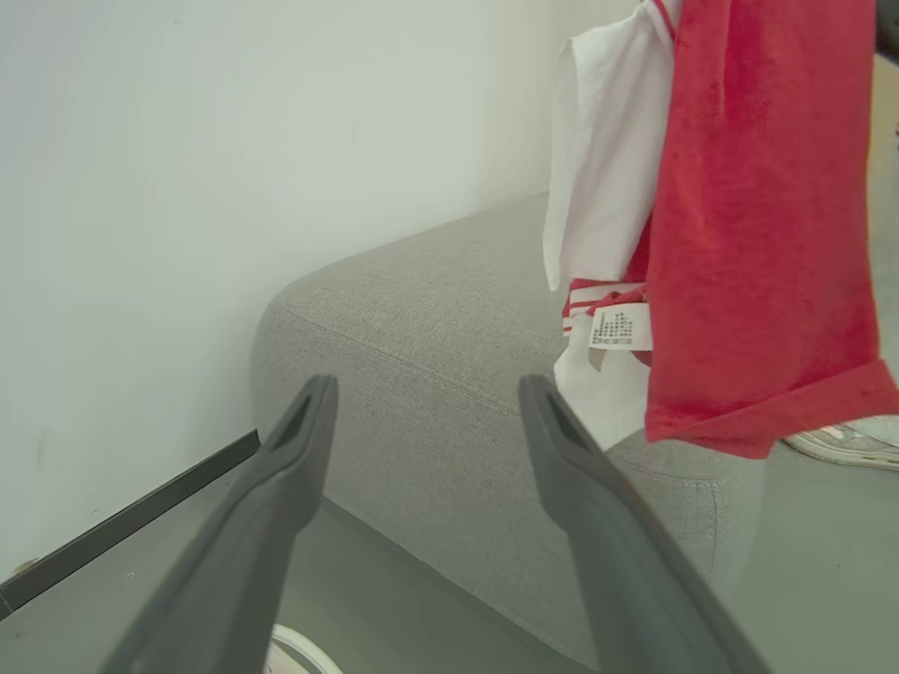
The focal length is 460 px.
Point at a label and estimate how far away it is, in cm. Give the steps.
Location: (623, 319)
Edge pixels: (592, 327), (649, 327)
Size in pixels = 649 − 592 = 57 px
Actual size ≈ 3.0 cm
Distance = focal length × actual size / size in pixels = 460 × 3.0 / 57 = 24.2 cm
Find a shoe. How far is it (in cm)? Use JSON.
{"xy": [839, 446], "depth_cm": 80.2}
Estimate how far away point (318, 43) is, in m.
0.583
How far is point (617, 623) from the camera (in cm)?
6.3
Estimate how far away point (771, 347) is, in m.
0.212
